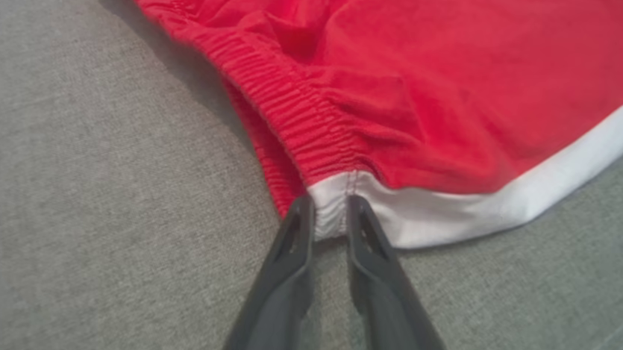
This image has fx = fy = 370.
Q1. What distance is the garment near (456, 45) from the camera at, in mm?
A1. Its depth is about 164 mm.

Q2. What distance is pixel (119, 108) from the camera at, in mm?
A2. Its depth is about 145 mm.

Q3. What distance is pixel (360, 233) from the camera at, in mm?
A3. Its depth is about 89 mm.

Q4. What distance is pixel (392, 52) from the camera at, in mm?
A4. Its depth is about 155 mm.

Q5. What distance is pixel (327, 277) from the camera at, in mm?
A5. Its depth is about 116 mm.

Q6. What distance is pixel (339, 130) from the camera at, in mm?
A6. Its depth is about 109 mm.

